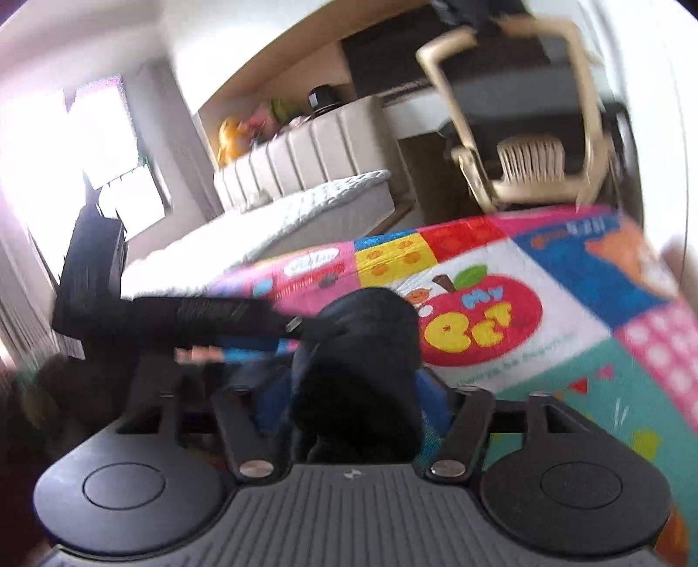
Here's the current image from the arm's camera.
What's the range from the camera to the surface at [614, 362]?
0.17 metres

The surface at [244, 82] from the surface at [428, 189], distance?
1.48 metres

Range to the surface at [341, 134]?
1.32 metres

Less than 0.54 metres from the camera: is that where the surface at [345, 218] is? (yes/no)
no

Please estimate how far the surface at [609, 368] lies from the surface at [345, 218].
1.01 metres

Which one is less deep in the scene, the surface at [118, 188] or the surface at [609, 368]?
the surface at [609, 368]

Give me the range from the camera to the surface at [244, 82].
1.78 metres

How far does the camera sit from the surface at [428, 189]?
1.46 metres

